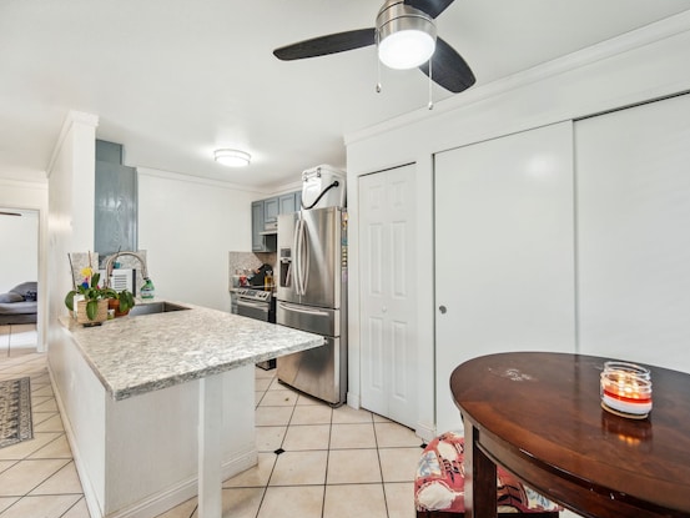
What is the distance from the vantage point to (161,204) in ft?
12.8

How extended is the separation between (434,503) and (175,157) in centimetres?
367

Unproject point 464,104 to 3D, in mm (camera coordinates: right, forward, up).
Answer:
(799, 1987, 1023)

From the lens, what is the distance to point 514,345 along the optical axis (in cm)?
179

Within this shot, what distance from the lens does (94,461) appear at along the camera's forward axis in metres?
1.62

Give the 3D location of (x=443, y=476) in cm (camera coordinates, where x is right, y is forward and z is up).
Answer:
(34, 102, -73)

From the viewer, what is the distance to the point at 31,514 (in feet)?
5.28

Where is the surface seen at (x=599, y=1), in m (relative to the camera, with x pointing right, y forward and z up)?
(1.09, 1.25, 1.09)

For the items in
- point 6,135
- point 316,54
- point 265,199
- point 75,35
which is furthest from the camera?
point 265,199

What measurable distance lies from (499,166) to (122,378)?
6.84ft

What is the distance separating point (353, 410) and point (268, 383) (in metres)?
1.09

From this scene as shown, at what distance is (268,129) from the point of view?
8.49 feet

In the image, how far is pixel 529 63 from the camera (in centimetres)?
165

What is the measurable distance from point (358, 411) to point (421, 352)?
0.88m

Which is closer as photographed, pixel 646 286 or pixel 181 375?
pixel 181 375

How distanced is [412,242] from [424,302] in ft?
1.51

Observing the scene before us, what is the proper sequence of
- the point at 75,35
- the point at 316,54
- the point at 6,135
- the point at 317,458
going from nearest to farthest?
the point at 316,54 < the point at 75,35 < the point at 317,458 < the point at 6,135

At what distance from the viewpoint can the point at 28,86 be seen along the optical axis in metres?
2.01

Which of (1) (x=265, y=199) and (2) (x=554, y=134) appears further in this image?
(1) (x=265, y=199)

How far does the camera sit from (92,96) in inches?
82.6

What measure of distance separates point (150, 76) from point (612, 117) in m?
2.56

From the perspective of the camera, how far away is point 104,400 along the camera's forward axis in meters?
1.45

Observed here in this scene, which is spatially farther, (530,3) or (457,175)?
(457,175)
